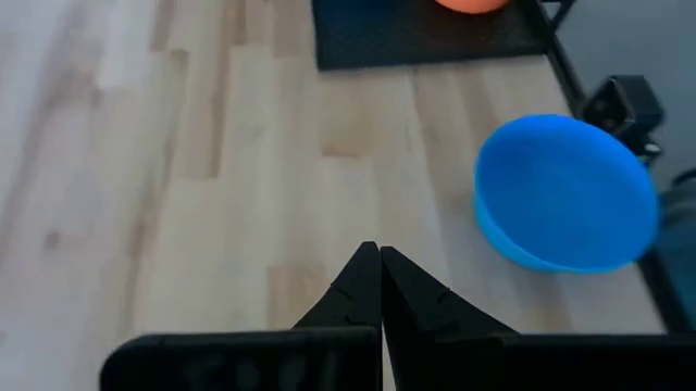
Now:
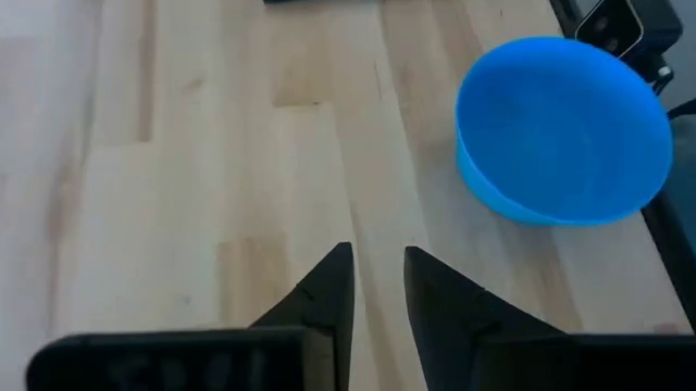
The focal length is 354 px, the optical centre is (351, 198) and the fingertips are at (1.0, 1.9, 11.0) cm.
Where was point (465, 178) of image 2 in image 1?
[481, 226]
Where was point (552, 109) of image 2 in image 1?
[559, 173]
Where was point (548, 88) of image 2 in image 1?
[555, 156]
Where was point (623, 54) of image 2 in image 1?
[617, 133]
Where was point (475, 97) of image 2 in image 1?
[492, 160]
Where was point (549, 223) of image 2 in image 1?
[553, 269]
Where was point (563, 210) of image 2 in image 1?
[567, 259]
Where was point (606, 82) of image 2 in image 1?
[603, 154]
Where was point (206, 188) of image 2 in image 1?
[261, 220]
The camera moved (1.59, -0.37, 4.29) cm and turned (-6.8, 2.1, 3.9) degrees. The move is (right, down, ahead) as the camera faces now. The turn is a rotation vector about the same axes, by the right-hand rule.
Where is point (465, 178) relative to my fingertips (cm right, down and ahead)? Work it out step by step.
Same point in image 1: (481, 226)
Lens distortion: small
Corrected for the turn = (481, 226) rotated by (6.8, -2.1, -3.9) degrees = (467, 176)
Parallax in x = 467 − 465 = 2 px, too small to triangulate
Depth by eye ≈ 22.2 cm
Right of the camera = (x − centre x) × depth ÷ focal length = (465 − 351) × 22.2 ÷ 354 = 7.1 cm
Down from the camera = (y − centre y) × depth ÷ focal length = (178 − 198) × 22.2 ÷ 354 = -1.3 cm
Offset = (right, down, depth) − fingertips = (7.1, -1.3, 22.2) − (1.0, 1.9, 11.0) = (6.1, -3.2, 11.2) cm
Would closing now pinch that exact spot? no
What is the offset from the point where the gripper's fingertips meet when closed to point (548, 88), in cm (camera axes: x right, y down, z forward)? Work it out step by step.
Same point in image 1: (555, 156)
Lens distortion: small
Corrected for the turn = (555, 156) rotated by (6.8, -2.1, -3.9) degrees = (538, 100)
Parallax in y = 100 − 88 = 12 px
Pixels from centre = 100 − 198 = -98 px
Depth = (focal length × move down − pixels from centre × move ahead) ÷ parallax = (354 × (-0.37) − (-98) × 4.29) ÷ 12 = (-130.98 − (-420.42)) ÷ 12 = 289.44 ÷ 12 = 24.1 cm
Right of the camera ≈ 13.6 cm
Down from the camera ≈ -7.6 cm
Offset = (right, down, depth) − fingertips = (13.6, -7.6, 24.1) − (1.0, 1.9, 11.0) = (12.6, -9.5, 13.1) cm
Would closing now pinch that exact spot? no
